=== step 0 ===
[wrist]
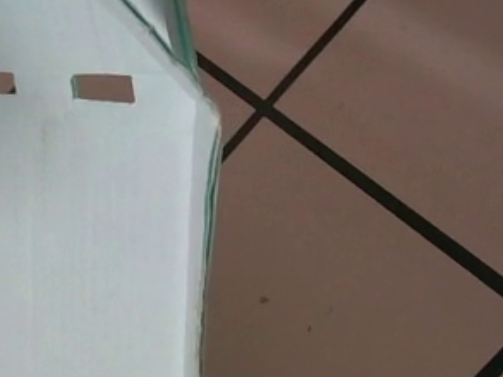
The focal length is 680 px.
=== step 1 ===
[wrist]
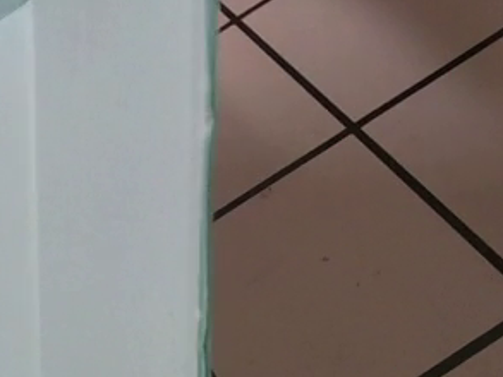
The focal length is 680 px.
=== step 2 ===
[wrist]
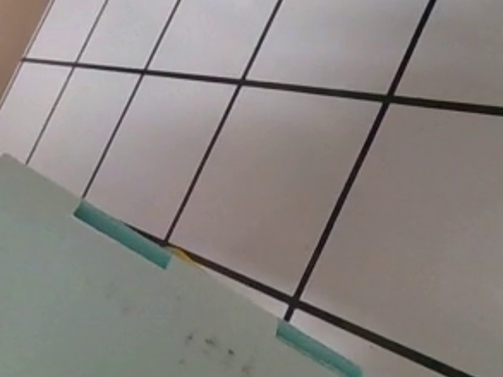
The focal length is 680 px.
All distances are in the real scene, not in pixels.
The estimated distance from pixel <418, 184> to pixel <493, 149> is 3.1 centimeters.
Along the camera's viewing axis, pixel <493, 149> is 27.0 centimeters out.
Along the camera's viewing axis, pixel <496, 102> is 27.8 centimeters out.
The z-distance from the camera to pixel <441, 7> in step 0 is 20.6 centimeters.
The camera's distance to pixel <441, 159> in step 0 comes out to 18.8 centimeters.
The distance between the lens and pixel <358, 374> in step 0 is 17.5 centimeters.
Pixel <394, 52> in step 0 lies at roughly 20.6 centimeters from the camera.
